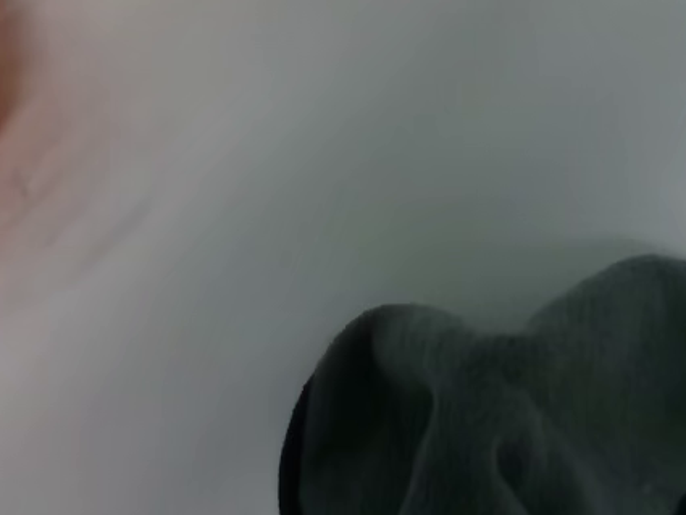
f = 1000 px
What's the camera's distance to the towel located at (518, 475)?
24.6 centimetres.
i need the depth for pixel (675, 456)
31.4 centimetres.
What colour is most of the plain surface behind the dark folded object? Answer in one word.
Grey
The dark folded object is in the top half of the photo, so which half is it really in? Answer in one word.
Bottom
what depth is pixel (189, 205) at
35.5 centimetres.
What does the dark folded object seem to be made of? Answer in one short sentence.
It seems to be made of soft fabric.
